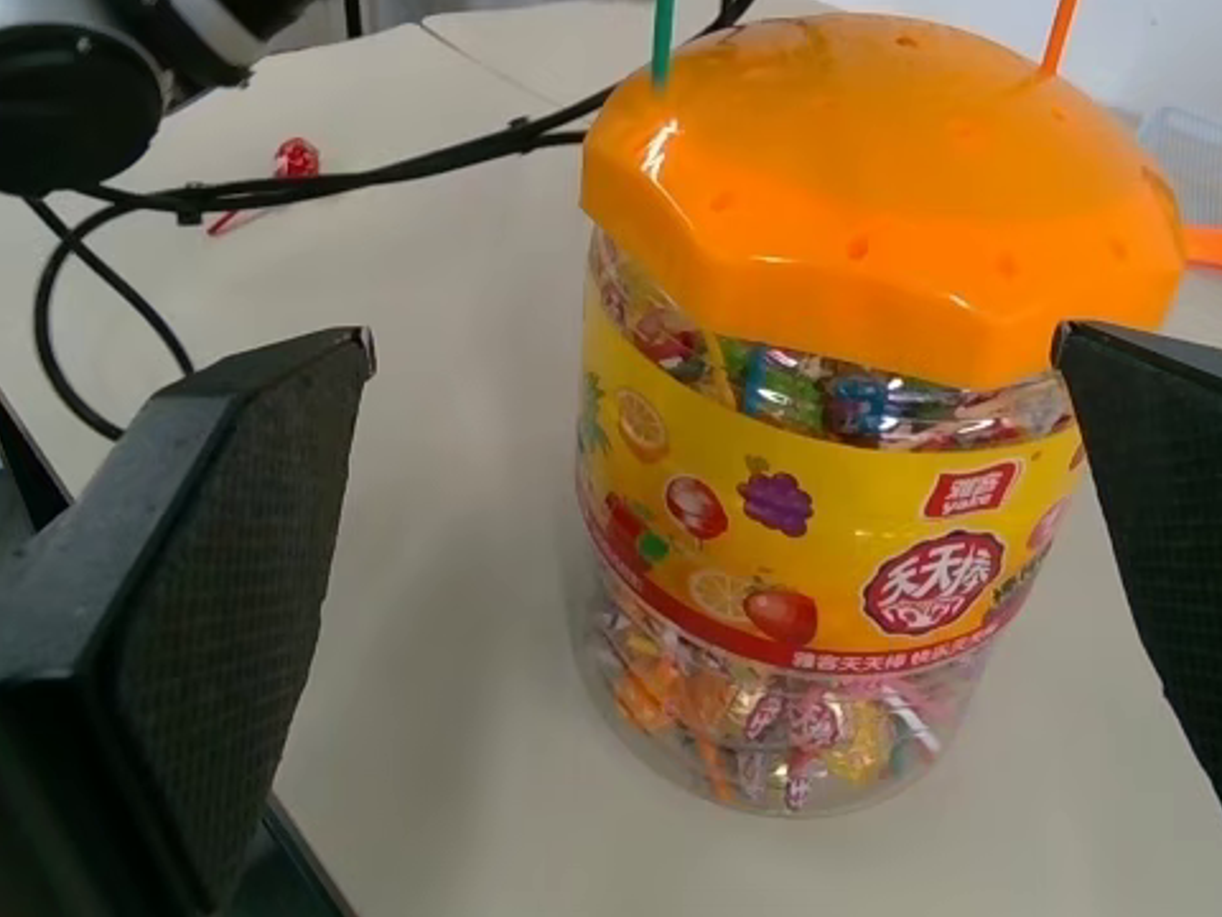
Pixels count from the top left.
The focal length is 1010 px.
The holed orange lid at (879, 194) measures 0.133 meters across.
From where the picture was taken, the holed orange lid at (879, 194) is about 0.200 meters away.
